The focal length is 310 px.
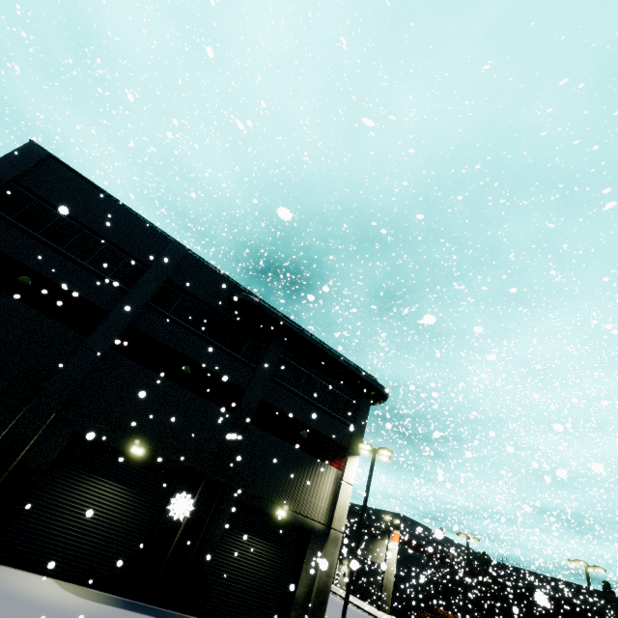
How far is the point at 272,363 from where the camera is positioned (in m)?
19.0

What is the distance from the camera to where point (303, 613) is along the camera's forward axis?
15.5 metres

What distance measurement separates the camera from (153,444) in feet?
47.1

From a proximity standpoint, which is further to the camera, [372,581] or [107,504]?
[372,581]

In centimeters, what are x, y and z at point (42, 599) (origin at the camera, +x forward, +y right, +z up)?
(953, -824, -895)

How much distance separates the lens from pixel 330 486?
1869 centimetres

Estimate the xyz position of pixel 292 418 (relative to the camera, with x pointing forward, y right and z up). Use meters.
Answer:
(18.75, -1.03, -6.65)

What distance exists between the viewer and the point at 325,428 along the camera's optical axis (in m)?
19.8

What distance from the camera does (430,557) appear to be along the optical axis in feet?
146

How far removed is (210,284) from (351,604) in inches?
1600

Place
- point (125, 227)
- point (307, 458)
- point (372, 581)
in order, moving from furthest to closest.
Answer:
1. point (372, 581)
2. point (307, 458)
3. point (125, 227)

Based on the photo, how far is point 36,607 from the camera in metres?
8.95

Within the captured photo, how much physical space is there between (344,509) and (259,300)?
13472 mm

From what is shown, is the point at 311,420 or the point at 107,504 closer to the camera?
the point at 107,504

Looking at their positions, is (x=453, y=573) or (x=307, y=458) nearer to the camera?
(x=307, y=458)

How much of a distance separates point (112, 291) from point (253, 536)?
1434 centimetres

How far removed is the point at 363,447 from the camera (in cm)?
2023

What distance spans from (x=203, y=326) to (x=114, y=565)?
35.6ft

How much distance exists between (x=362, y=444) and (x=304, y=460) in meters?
4.00

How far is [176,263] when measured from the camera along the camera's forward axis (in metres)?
17.7

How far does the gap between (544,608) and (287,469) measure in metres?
42.6

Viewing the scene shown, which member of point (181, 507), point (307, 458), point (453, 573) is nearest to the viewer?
point (181, 507)

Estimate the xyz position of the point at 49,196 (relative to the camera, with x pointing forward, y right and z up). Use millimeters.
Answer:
(15406, -12927, 5609)
